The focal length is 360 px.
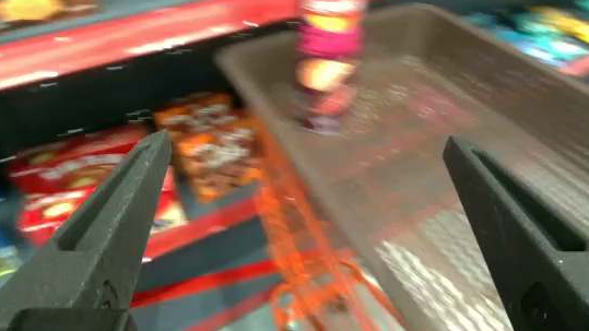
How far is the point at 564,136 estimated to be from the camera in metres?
0.41

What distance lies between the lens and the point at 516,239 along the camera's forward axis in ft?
0.29

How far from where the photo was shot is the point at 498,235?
0.310ft

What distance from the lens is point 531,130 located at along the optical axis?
444 millimetres

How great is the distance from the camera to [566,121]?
40.9 centimetres

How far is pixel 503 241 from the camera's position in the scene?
0.303 feet
